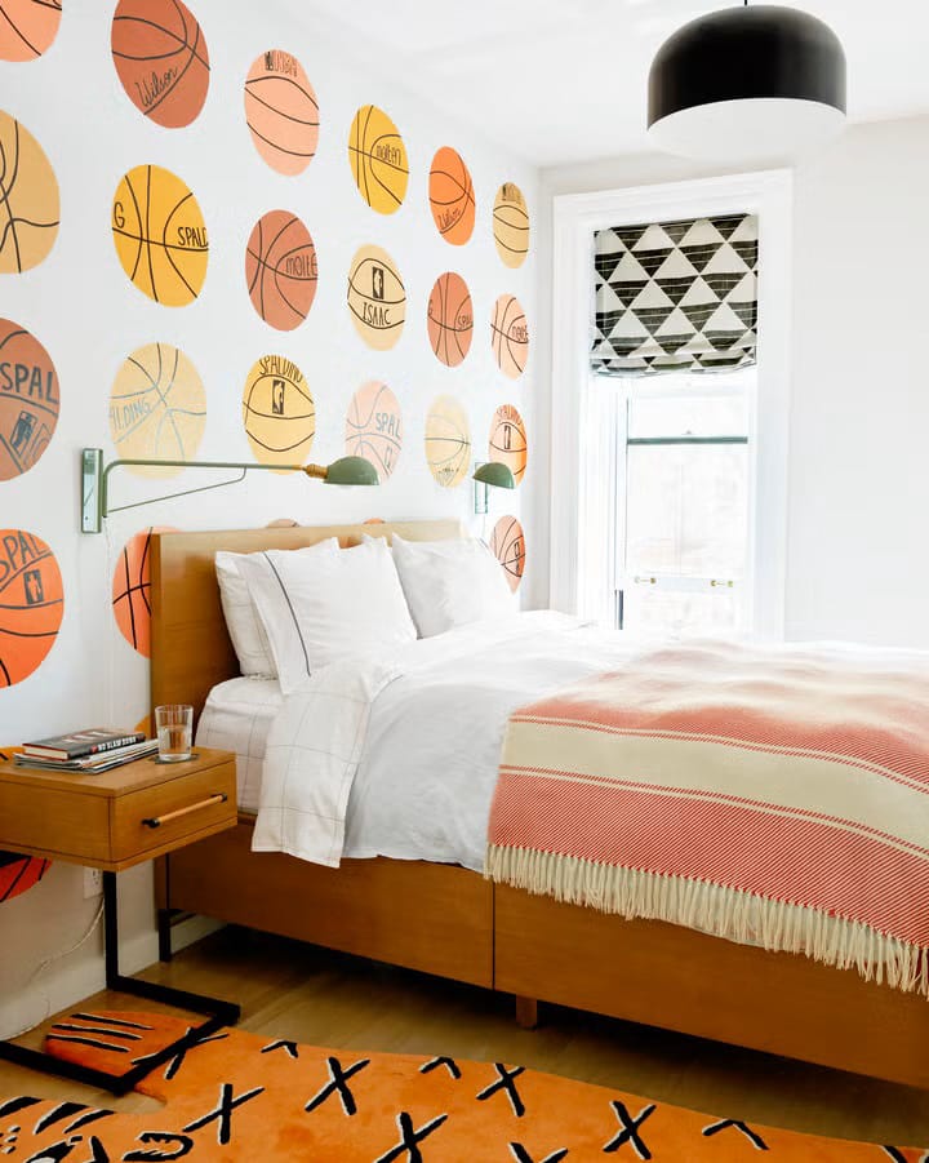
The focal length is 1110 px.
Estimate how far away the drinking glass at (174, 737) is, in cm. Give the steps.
Endpoints: (174, 704), (174, 763)
Real size ~ 12.5 cm
Size in the image = 763 - 704 = 59 px
Distance from the camera = focal length * real size / size in the image = 1110 * 12.5 / 59 = 235.2 cm
